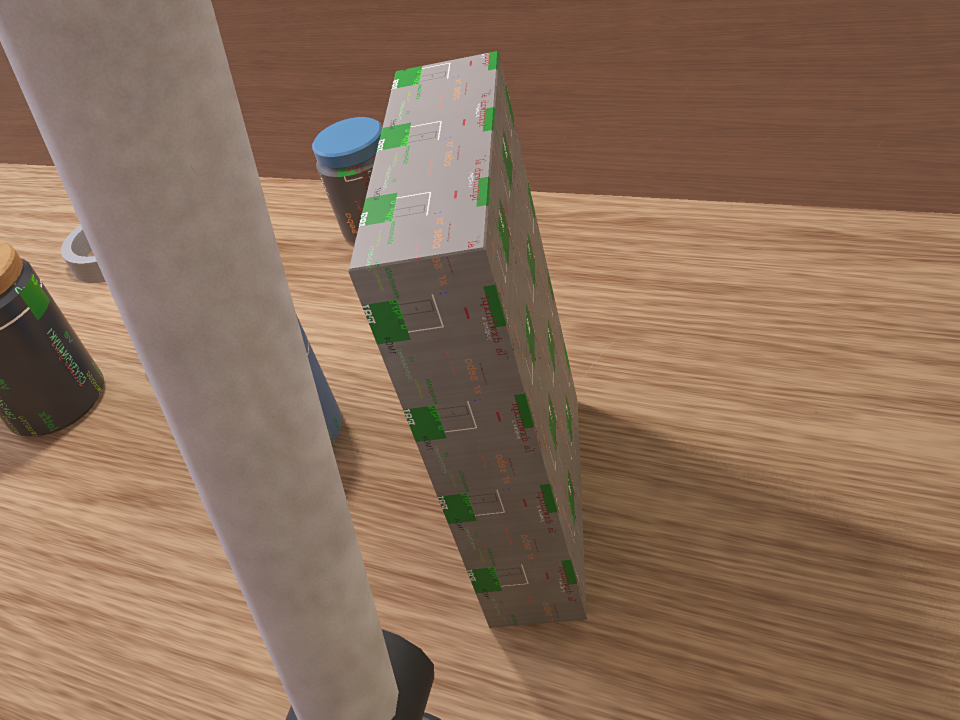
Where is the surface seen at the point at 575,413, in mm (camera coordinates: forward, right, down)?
(642, 63, 35)

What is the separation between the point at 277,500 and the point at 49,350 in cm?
53.1

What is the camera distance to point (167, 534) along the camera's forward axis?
2.185 feet

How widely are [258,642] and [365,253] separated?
0.299 m

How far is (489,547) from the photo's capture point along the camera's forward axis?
1.647 ft

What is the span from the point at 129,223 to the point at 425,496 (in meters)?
0.442

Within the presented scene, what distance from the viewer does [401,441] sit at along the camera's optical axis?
2.235 feet

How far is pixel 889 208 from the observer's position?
5.611 feet

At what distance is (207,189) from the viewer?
215mm

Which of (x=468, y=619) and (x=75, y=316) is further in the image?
(x=75, y=316)

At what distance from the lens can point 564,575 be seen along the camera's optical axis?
51.5 centimetres

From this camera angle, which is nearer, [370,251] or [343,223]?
[370,251]

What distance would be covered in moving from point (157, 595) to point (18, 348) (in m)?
0.230

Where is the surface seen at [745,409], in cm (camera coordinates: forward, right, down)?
(63.1, 17.3, 3.2)

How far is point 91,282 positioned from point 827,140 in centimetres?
147.8

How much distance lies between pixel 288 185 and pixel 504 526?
60.5cm

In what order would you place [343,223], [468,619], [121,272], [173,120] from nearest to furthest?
[173,120] < [121,272] < [468,619] < [343,223]

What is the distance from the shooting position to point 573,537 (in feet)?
1.749

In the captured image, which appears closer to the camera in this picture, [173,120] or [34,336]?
[173,120]

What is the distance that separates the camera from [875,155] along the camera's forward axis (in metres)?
1.835

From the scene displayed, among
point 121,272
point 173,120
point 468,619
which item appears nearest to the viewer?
point 173,120

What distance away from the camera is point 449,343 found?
40.8 cm

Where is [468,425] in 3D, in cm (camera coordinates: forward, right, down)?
(44.1, -0.5, 3.0)
